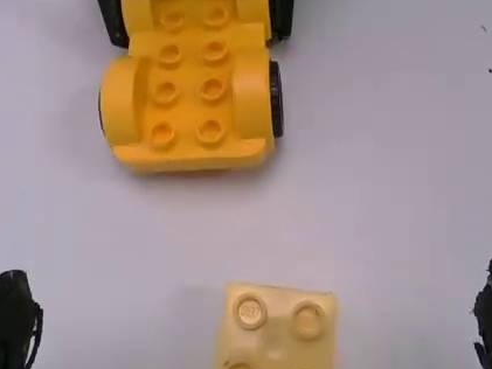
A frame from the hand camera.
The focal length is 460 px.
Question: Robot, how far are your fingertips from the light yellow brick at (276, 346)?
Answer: 3.9 centimetres.

